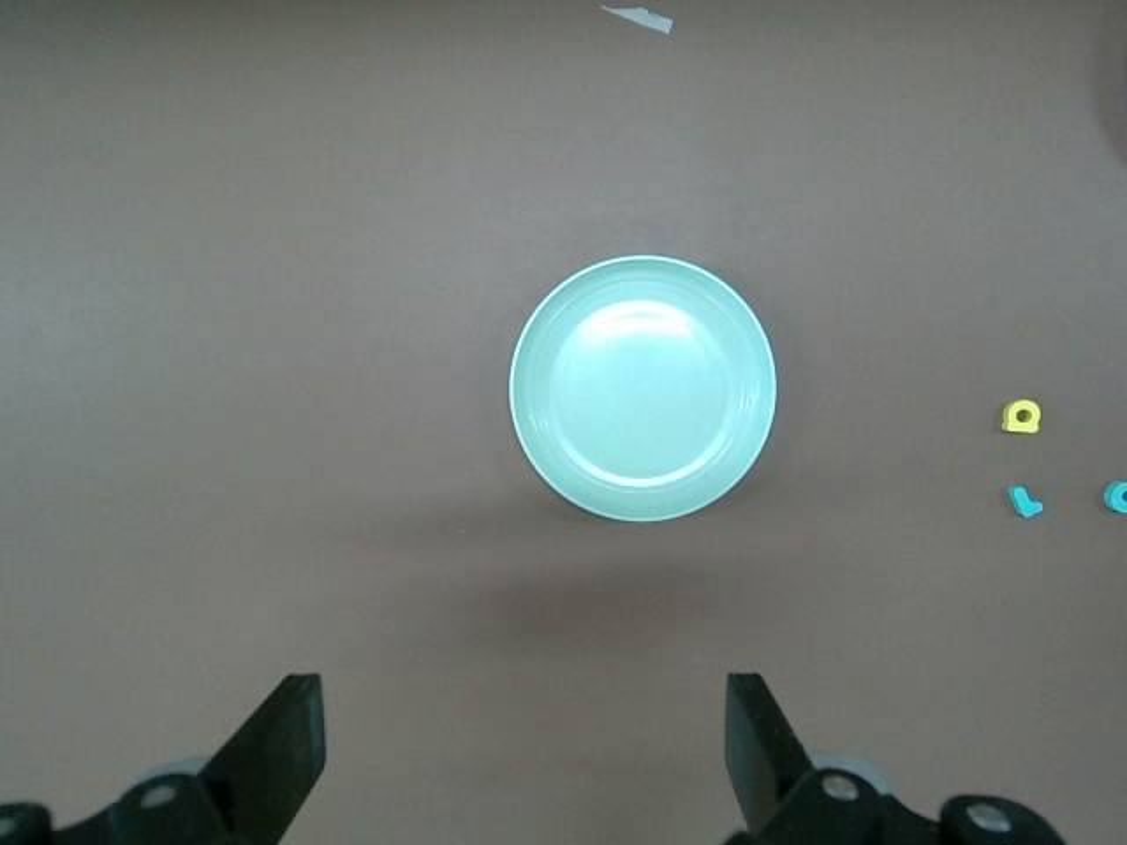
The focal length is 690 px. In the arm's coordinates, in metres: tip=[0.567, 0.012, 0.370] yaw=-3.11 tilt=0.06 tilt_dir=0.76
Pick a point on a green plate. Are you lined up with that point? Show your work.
Green plate: pixel (645, 391)
Where the gripper would land: (578, 447)
Offset right in the image ≈ 0.051 m
Offset up in the image ≈ 0.042 m
Image right, in the arm's axes = (cos(yaw), sin(yaw)) = (cos(-3.11), sin(-3.11)) = (-1.000, -0.032)
Image up, in the arm's axes = (-sin(yaw), cos(yaw)) = (0.032, -1.000)
Move = offset right * image right + offset up * image up = 0.051 * (-1.000, -0.032) + 0.042 * (0.032, -1.000) = (-0.050, -0.044) m
New position = tip + move = (0.567, 0.012) + (-0.050, -0.044) = (0.517, -0.032) m
Distance to move = sqrt((-0.050)^2 + (-0.044)^2) = 0.067 m
Lined up (within 0.02 m)? 0.067 >= 0.02, so no
